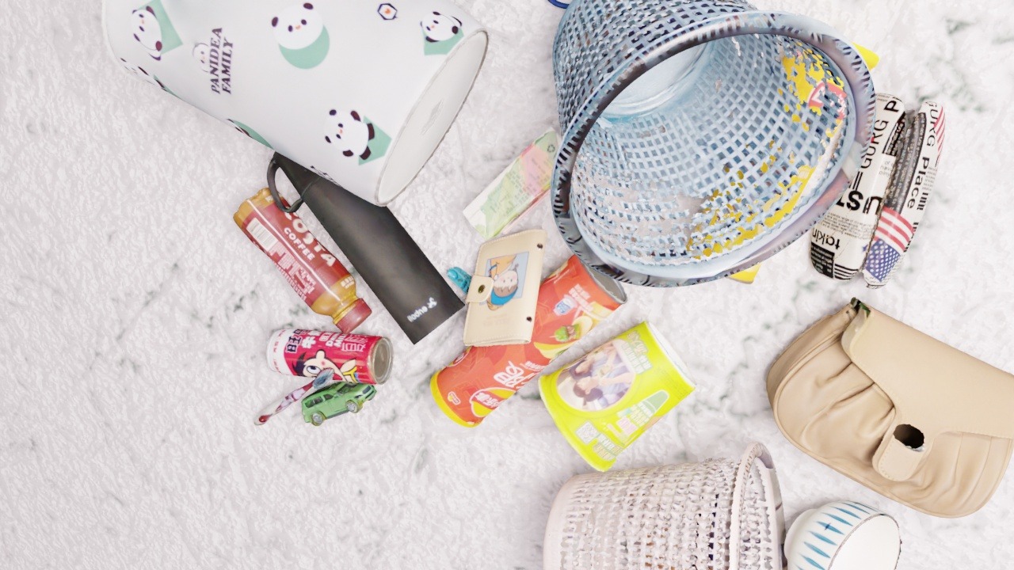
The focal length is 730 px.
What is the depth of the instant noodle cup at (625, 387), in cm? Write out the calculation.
Opposite edges: (560, 432), (670, 347)
Actual span ≈ 13.5 cm
Apparent span = √((670 − 560)² + (432 − 347)²) = 139 px
Distance = focal length × actual span ÷ apparent span = 730 × 13.5 ÷ 139 = 70.9 cm
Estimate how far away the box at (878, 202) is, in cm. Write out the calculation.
Opposite edges: (926, 102), (841, 280)
Actual span ≈ 17.0 cm
Apparent span = √((926 − 841)² + (280 − 102)²) = 197 px
Distance = focal length × actual span ÷ apparent span = 730 × 17.0 ÷ 197 = 63.0 cm
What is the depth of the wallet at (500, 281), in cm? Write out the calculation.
Opposite edges: (510, 234), (496, 345)
Actual span ≈ 11.0 cm
Apparent span = √((510 − 496)² + (345 − 234)²) = 112 px
Distance = focal length × actual span ÷ apparent span = 730 × 11.0 ÷ 112 = 71.7 cm
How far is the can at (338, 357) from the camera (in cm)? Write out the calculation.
Opposite edges: (266, 348), (392, 361)
Actual span ≈ 14.1 cm
Apparent span = √((392 − 266)² + (361 − 348)²) = 127 px
Distance = focal length × actual span ÷ apparent span = 730 × 14.1 ÷ 127 = 81.0 cm
